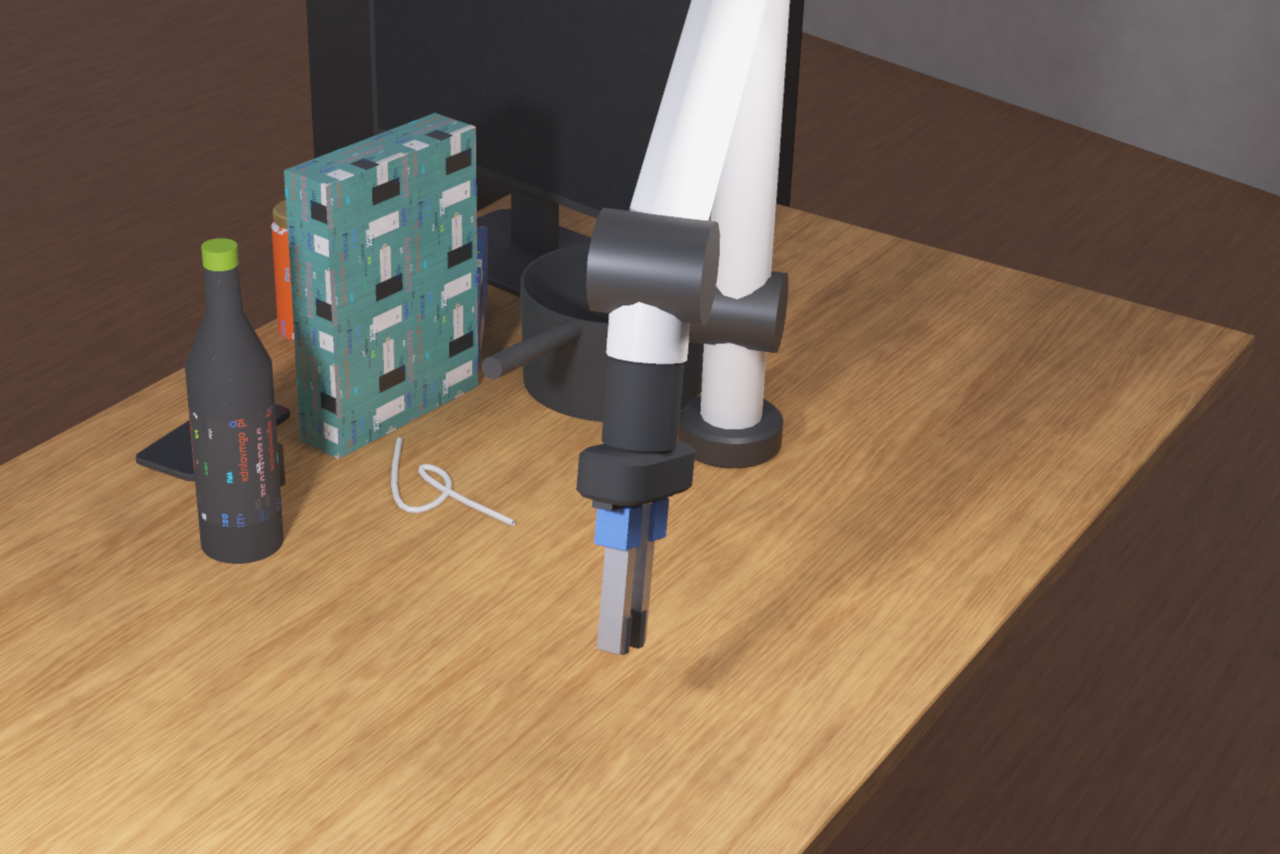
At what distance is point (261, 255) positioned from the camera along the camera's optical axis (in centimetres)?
435.5

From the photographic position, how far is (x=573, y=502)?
1982 millimetres

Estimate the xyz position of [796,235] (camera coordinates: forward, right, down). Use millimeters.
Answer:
(2548, 195, -238)

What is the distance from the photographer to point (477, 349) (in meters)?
2.158

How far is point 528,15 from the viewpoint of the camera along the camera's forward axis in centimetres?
230.9

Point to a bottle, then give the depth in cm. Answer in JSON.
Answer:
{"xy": [232, 422], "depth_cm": 179.9}

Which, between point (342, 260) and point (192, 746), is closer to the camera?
point (192, 746)

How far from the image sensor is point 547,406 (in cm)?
214.4

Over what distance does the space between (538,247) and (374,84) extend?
0.989ft

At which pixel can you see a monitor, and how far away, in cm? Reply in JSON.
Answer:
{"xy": [532, 101], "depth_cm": 235.5}

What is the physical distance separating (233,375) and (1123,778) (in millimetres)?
1634

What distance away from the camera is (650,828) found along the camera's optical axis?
157.1 cm

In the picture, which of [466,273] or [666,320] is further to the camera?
[466,273]

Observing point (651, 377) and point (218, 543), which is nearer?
point (651, 377)

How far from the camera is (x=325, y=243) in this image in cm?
192.6

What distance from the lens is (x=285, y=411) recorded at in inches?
82.86

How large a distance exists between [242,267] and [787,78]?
4.565 ft

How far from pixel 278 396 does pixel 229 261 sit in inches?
16.26

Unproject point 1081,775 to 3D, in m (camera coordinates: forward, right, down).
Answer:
(2.919, 0.629, 0.496)
